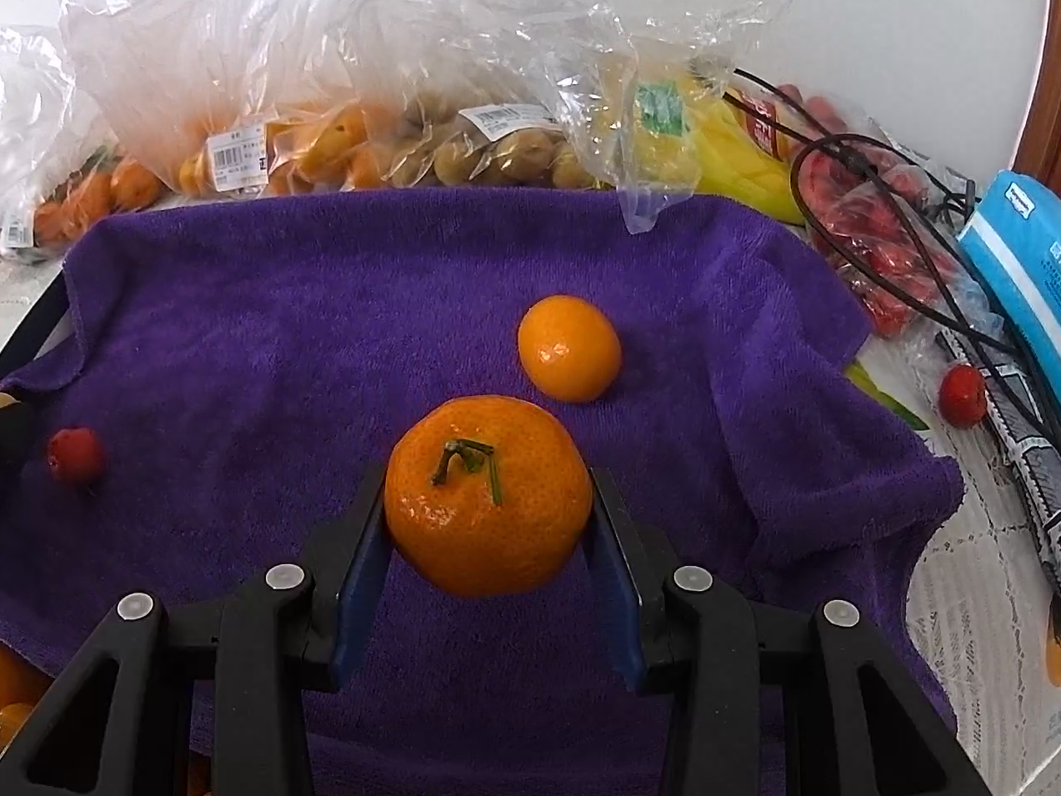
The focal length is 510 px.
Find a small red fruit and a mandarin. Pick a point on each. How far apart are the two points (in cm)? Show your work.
Small red fruit: at (73, 453), depth ≈ 13.8 cm
Mandarin: at (486, 498), depth ≈ 9.2 cm
Difference across the image ≈ 15.0 cm
Depth difference = 13.8 − 9.2 = 4.6 cm
Distance = √(difference across the image² + depth difference²) = √(15.0² + 4.6²) = 15.7 cm
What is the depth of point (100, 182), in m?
0.274
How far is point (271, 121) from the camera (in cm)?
24.9
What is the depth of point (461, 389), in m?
0.175
